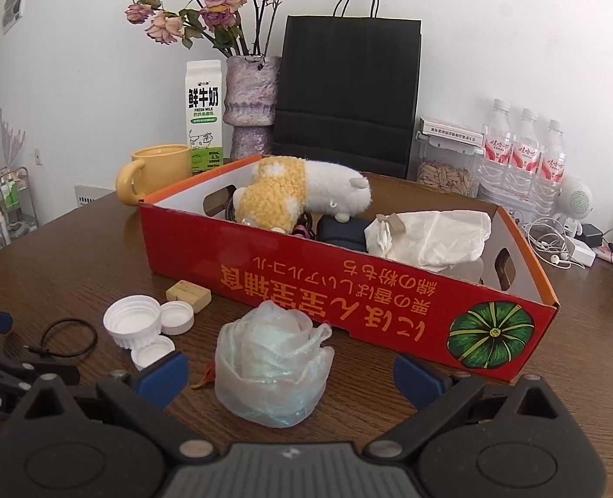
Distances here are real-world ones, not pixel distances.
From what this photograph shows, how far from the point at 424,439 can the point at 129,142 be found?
108.1 cm

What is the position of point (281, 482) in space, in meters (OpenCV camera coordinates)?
(-0.004, 0.039, 0.044)

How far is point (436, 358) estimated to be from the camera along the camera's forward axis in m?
0.20

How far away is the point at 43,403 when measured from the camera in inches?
2.24

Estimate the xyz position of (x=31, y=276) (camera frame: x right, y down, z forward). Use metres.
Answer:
(-0.297, 0.021, 0.253)

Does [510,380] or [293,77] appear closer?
[510,380]

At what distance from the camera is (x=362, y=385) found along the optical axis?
18.7 centimetres

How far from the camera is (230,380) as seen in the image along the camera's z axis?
5.46 inches

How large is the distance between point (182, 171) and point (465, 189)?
1.492ft

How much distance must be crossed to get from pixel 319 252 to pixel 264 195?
3.82 inches

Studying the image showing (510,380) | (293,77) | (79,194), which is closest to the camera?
(510,380)

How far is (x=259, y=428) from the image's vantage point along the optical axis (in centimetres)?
15.4

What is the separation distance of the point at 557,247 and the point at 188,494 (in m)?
0.59

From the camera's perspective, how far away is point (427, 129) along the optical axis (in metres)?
0.44

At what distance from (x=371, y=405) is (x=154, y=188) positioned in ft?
1.34

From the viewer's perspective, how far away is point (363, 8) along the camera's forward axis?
51.1 centimetres

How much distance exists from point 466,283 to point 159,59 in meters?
0.94

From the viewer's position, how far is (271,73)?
551 millimetres

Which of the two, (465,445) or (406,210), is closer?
(465,445)

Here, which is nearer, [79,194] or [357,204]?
[357,204]

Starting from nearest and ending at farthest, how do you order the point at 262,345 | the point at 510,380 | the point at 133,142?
the point at 262,345
the point at 510,380
the point at 133,142

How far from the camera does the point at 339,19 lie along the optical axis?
46.8cm

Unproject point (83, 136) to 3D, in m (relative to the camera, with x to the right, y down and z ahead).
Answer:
(-0.829, -0.450, 0.951)
